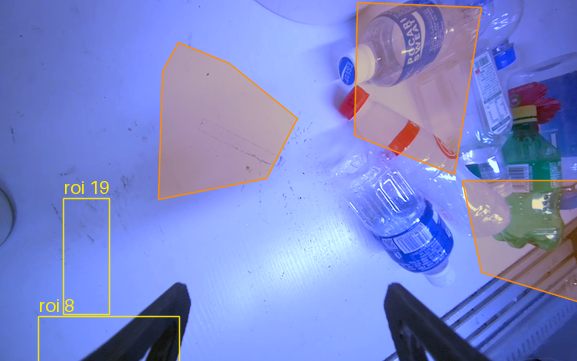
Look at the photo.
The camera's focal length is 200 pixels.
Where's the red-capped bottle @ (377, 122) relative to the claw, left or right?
right
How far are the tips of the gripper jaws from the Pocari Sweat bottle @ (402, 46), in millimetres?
approximately 205mm
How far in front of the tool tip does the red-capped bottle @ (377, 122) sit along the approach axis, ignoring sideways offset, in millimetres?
approximately 141mm
